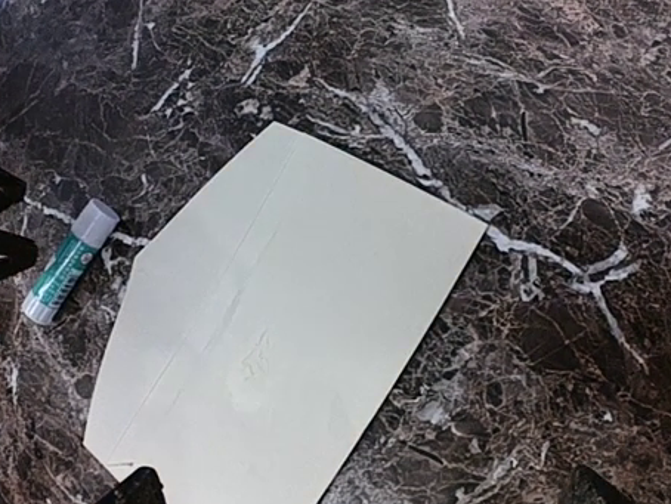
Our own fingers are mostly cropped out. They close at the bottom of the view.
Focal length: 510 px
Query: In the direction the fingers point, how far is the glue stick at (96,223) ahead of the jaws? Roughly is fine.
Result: Around 20 centimetres.
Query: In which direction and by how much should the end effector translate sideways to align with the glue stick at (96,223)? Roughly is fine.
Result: Left 16 centimetres.
